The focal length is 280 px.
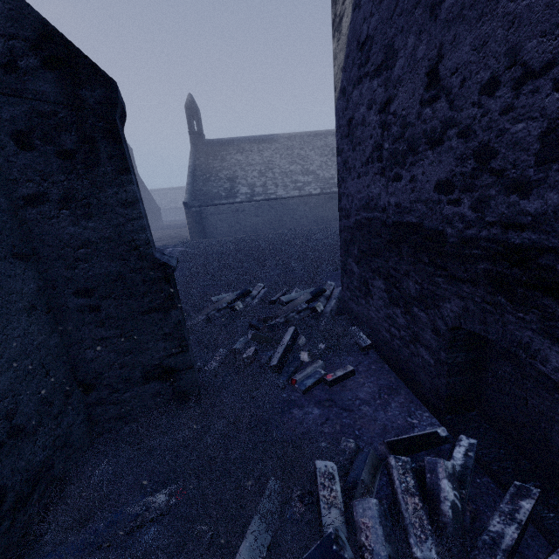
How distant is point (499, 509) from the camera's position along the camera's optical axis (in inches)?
93.8

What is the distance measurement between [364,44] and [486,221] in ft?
10.9

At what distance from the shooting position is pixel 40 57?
95.4 inches

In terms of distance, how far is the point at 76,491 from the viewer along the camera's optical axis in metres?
2.67

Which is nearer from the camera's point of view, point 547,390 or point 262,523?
point 262,523

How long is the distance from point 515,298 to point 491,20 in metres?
2.07

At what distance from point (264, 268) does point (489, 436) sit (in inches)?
324

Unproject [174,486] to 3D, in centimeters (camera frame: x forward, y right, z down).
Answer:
(274, -103, 203)

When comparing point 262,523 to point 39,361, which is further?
point 39,361

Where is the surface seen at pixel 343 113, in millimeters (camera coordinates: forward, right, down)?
(5070, 1165, -3018)

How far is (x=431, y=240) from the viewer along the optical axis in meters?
3.09

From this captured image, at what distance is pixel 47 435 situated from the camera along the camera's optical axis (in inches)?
105

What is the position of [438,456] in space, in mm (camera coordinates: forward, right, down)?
(3055, 1742, 1933)

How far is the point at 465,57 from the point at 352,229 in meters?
3.17

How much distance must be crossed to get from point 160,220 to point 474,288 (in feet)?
178

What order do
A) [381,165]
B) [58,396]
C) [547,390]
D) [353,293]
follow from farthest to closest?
1. [353,293]
2. [381,165]
3. [58,396]
4. [547,390]

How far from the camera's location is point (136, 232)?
3051 millimetres

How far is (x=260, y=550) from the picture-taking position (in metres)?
2.06

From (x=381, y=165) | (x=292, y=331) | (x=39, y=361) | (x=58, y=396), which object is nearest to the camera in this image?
(x=39, y=361)

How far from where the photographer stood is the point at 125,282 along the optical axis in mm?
3129

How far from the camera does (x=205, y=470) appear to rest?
282cm

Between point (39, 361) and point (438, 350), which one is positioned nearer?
point (39, 361)

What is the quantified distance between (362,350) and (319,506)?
3.13m
